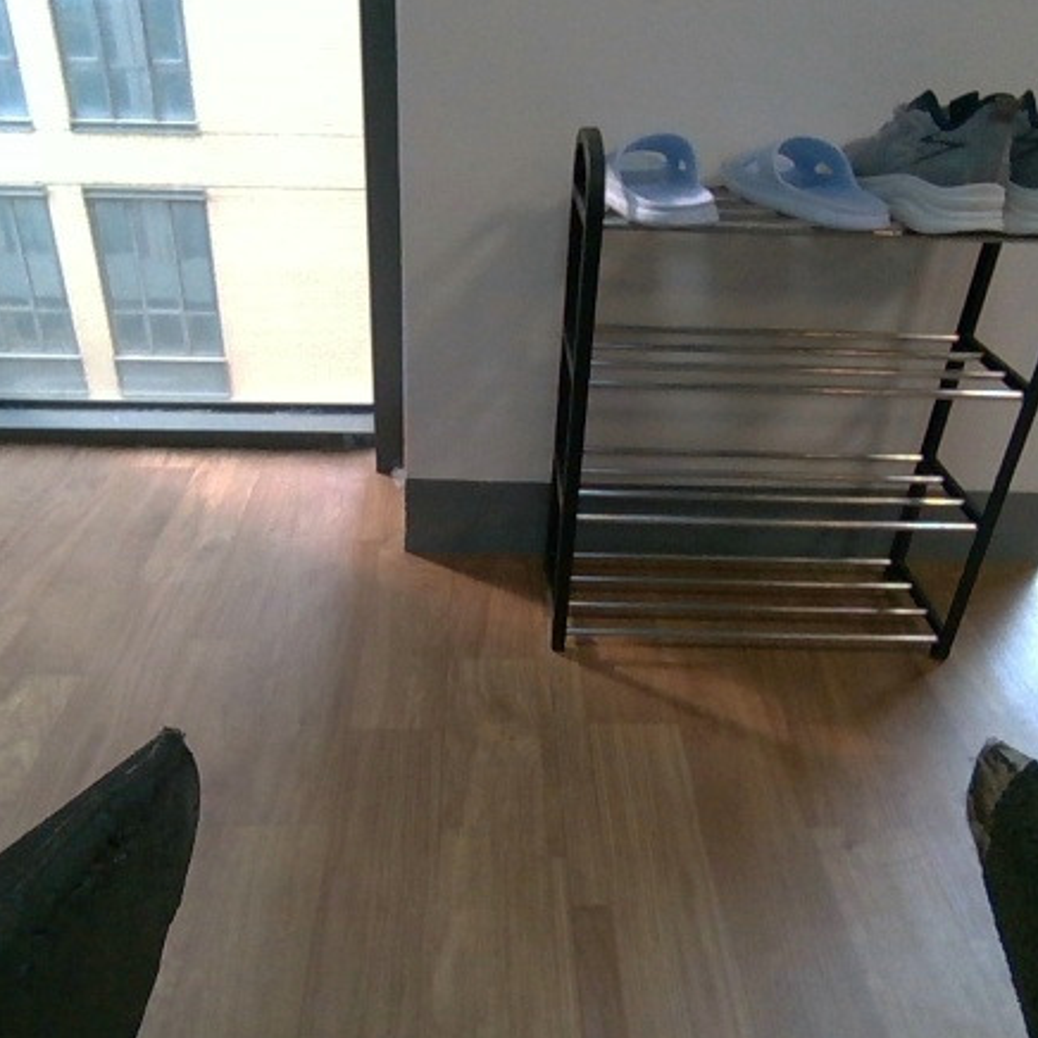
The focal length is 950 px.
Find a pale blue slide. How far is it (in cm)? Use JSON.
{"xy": [801, 177], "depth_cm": 93.5}
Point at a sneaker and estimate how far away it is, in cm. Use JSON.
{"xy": [936, 160], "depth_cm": 89.1}
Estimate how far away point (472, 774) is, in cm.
99.4
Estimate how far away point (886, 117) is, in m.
1.01
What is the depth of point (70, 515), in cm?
145.3
